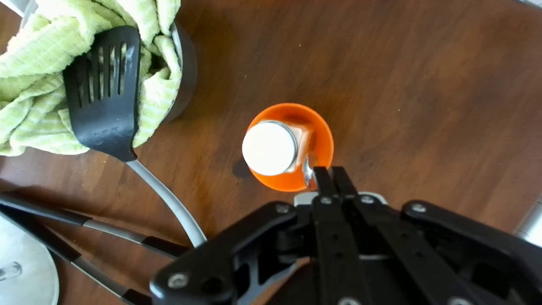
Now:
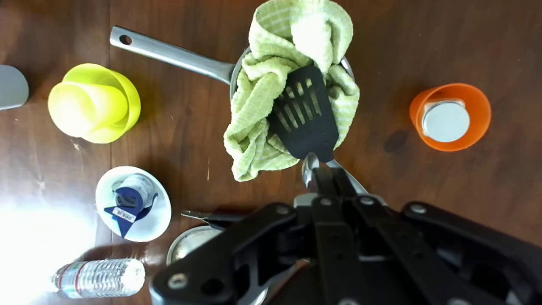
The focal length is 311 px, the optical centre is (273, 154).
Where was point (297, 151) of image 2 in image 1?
[83, 134]
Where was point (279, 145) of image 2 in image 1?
[67, 122]
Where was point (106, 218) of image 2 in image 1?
out of view
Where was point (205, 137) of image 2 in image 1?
hidden
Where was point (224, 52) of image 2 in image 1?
out of view
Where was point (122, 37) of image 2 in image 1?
out of view
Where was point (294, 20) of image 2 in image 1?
out of view
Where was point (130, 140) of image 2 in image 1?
out of view
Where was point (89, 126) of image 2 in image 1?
out of view
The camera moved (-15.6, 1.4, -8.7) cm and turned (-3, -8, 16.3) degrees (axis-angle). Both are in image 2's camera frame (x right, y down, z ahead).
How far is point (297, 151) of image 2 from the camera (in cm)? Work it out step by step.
Match in image 1: (83, 134)
Lens distortion: small
With the camera's turn undone = (83, 134) rotated by (3, 8, -16.3) degrees = (137, 164)
Disparity in x = 137 - 297 = -160 px
Pixels from centre = 137 - 273 = -136 px
Depth = (focal length × move right - pixels from centre × move ahead) / disparity = (311 × (-15.6) - (-136) × (-8.7)) / (-160) = (-4851.6 - 1183.2) / (-160) = -6034.8 / (-160) = 37.7 cm
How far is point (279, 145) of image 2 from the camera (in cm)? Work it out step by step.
Match in image 1: (67, 122)
Lens distortion: small
With the camera's turn undone = (67, 122) rotated by (3, 8, -16.3) degrees = (121, 158)
Disparity in x = 121 - 279 = -158 px
Pixels from centre = 121 - 273 = -152 px
Depth = (focal length × move right - pixels from centre × move ahead) / disparity = (311 × (-15.6) - (-152) × (-8.7)) / (-158) = (-4851.6 - 1322.4) / (-158) = -6174 / (-158) = 39.1 cm
